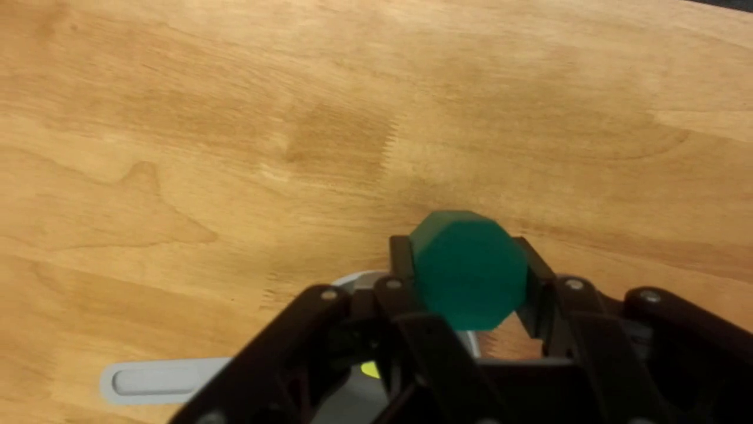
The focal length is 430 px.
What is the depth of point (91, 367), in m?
0.252
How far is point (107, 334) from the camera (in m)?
0.252
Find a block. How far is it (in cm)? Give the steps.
Position in the image: (470, 277)
Endpoints: (419, 224), (511, 312)
Size in pixels = sqrt((511 - 419)^2 + (312 - 224)^2) = 127 px
True size: about 4.5 cm
Distance = focal length * true size / size in pixels = 430 * 4.5 / 127 = 15.2 cm
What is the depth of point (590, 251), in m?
0.241
